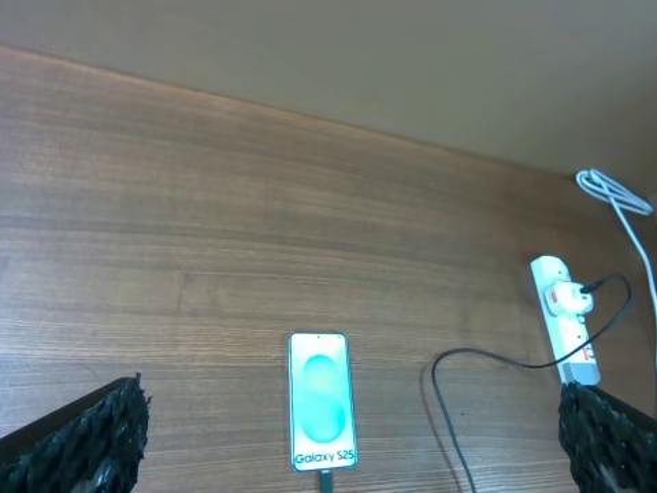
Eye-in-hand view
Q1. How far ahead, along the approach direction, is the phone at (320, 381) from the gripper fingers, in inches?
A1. Around 12 inches

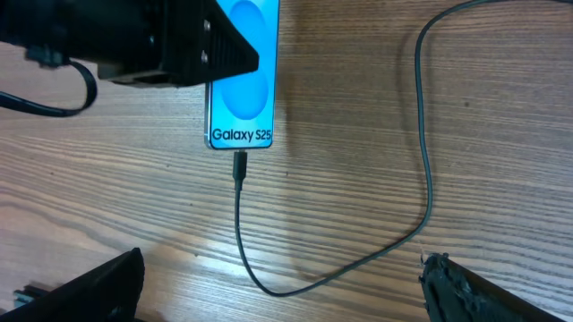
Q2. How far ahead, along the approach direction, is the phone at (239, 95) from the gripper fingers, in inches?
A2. Around 6 inches

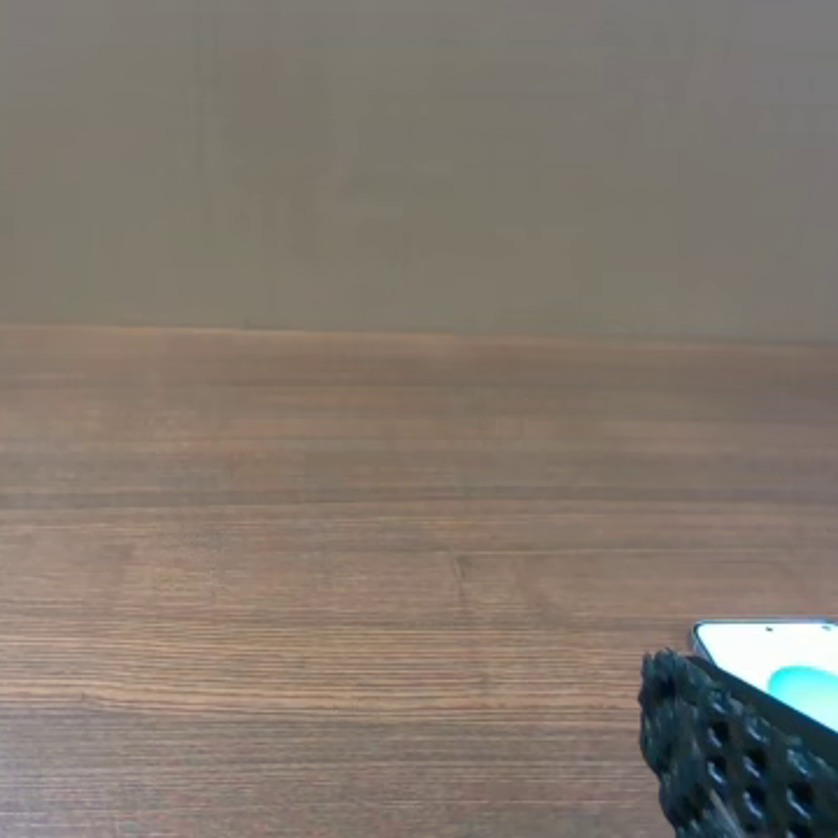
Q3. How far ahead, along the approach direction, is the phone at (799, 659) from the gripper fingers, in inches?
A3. Around 7 inches

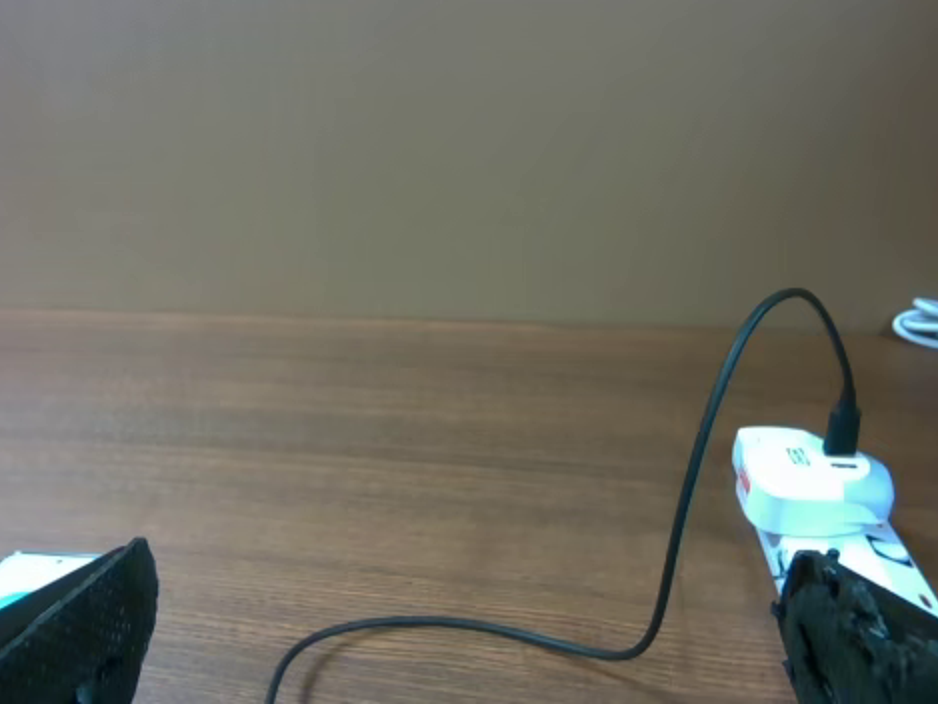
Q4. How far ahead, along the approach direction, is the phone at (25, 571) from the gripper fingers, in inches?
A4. Around 7 inches

